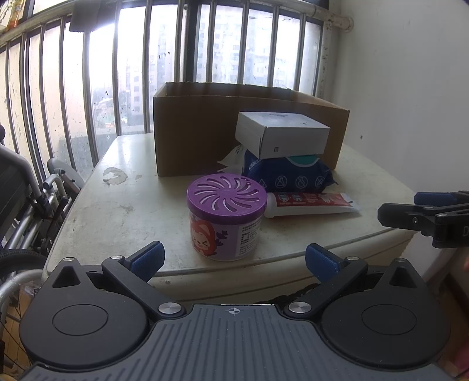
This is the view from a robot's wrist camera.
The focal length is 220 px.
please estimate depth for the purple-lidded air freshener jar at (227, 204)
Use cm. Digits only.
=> 15.0
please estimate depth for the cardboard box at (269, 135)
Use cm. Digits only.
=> 19.2
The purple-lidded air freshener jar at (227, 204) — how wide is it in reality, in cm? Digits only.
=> 5.1
